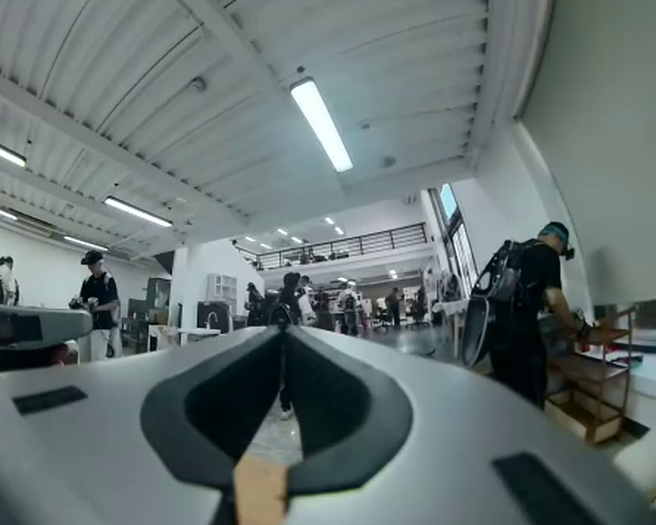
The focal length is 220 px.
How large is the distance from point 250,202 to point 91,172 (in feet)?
8.092

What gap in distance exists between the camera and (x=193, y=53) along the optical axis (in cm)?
95.5

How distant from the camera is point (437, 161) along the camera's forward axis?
9.423 feet

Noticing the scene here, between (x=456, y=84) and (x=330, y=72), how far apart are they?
1.253 m

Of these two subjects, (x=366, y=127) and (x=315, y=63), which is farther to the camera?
(x=366, y=127)

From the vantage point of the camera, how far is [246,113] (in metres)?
1.644

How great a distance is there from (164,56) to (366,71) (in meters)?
1.626

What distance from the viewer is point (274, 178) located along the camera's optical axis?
9.093 ft

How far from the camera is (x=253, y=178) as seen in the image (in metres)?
2.695

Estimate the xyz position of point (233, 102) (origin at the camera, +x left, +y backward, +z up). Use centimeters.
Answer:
(78.4, -148.0, 137.8)

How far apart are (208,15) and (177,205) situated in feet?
10.007

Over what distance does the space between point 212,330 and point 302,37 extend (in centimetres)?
435.8

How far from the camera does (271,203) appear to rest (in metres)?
3.462

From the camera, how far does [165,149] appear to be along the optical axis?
1.809 metres

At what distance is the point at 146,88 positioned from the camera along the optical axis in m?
1.078

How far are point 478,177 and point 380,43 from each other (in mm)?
2310

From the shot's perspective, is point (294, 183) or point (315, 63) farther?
point (294, 183)

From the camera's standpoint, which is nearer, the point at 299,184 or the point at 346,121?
the point at 346,121

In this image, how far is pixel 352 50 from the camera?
1.226m

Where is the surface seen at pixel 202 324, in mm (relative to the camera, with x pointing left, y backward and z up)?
(2430, -4000, -1324)

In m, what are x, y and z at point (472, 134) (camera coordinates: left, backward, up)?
(-1.855, -2.294, 1.453)
